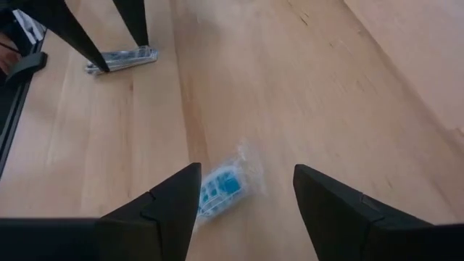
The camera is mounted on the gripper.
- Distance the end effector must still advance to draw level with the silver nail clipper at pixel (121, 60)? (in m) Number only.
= 0.139
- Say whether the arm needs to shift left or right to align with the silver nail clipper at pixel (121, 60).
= left
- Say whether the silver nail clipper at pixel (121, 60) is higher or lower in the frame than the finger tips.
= higher
